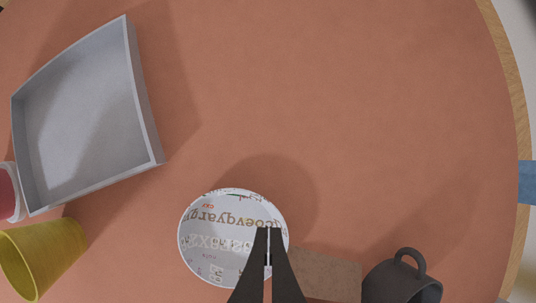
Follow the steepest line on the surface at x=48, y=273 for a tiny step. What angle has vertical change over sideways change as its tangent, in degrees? 84
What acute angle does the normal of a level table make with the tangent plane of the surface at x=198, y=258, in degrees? 28
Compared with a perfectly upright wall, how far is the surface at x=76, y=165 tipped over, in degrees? 90
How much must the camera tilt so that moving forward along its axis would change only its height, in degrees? 8
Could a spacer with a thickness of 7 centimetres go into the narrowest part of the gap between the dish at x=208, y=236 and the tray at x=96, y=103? no
